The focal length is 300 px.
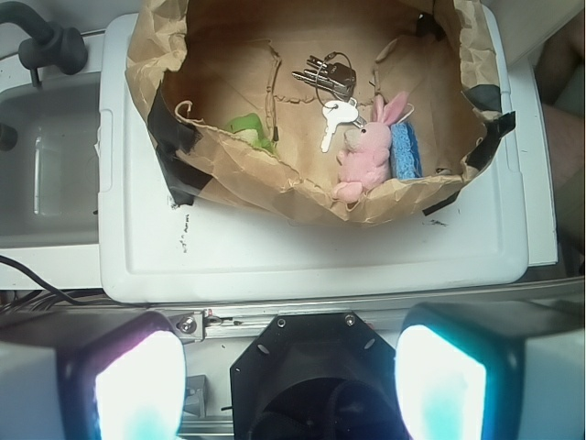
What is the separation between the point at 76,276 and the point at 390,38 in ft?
1.283

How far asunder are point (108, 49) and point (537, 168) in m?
0.450

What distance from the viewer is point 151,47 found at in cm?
18.5

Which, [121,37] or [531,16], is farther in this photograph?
[121,37]

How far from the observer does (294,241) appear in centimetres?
27.8

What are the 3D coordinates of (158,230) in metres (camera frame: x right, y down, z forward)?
(-0.113, 0.006, 0.283)

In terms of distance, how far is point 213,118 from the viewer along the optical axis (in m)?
0.288

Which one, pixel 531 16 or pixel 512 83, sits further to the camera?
pixel 512 83

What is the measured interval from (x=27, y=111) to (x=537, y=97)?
54.4 cm

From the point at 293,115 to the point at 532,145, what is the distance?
23.9 cm

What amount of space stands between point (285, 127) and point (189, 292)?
179 millimetres

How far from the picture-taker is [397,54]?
0.285 m

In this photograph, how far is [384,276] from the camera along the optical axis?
0.273 meters

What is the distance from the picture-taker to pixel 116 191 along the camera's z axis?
0.934 ft

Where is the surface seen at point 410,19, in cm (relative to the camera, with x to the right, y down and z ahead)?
(12.9, -20.0, 27.9)

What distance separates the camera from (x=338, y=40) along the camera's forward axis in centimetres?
29.1

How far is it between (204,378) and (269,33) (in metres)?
0.334

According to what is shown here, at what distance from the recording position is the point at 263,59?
11.44 inches

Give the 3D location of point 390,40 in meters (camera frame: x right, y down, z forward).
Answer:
(0.111, -0.182, 0.288)

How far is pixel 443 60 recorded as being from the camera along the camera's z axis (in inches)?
10.60
